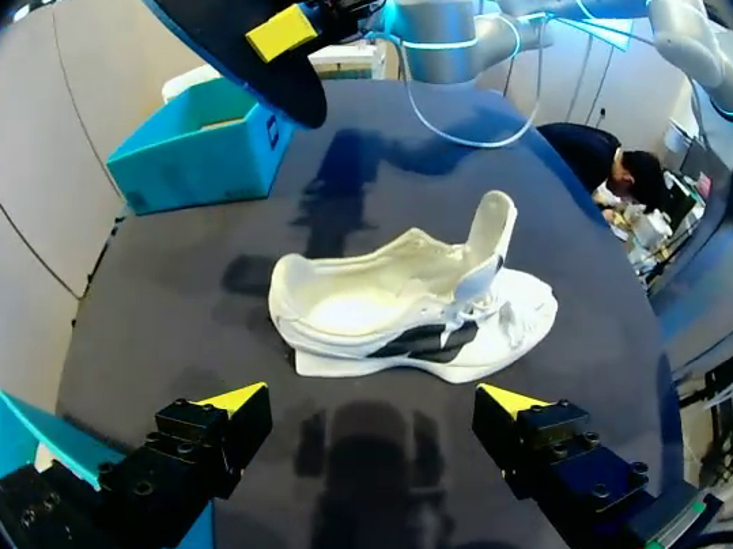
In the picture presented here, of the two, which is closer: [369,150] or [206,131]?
[206,131]

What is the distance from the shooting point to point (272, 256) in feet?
1.19

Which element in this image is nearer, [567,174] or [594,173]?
[567,174]

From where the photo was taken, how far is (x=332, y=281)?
0.810 ft

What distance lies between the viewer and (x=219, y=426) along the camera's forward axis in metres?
0.07

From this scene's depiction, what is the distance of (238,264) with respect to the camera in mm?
355

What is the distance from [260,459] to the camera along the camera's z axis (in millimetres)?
219

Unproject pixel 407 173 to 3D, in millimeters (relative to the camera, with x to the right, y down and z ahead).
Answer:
(69, -174, 470)

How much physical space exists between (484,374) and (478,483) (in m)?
0.11

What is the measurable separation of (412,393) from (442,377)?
33 millimetres

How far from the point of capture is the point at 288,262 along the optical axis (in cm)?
20.9

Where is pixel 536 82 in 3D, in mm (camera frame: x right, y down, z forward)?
(1246, -1443, 1500)

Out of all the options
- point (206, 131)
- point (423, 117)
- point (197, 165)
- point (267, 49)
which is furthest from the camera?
point (423, 117)

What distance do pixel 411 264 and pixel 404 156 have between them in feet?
1.09

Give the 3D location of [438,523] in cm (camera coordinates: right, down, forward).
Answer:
(6.4, 22.8, 18.3)

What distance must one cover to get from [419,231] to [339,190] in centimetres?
25.2

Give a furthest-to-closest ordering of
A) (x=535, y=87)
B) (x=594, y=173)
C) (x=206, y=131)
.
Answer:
(x=535, y=87) > (x=594, y=173) > (x=206, y=131)

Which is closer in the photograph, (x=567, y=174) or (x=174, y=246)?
(x=174, y=246)

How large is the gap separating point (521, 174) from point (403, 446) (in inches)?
20.42

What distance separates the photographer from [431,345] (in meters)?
0.23

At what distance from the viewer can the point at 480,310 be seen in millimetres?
217

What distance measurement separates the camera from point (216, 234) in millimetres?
388

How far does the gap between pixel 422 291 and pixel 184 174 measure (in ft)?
1.32
